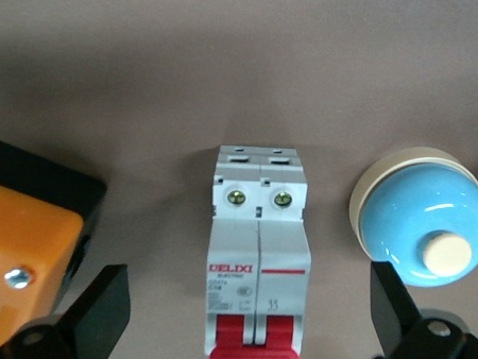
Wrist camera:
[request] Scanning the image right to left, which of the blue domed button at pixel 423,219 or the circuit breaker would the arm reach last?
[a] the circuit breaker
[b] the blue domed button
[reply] a
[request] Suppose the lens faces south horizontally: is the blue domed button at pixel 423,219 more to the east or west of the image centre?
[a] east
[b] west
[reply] b
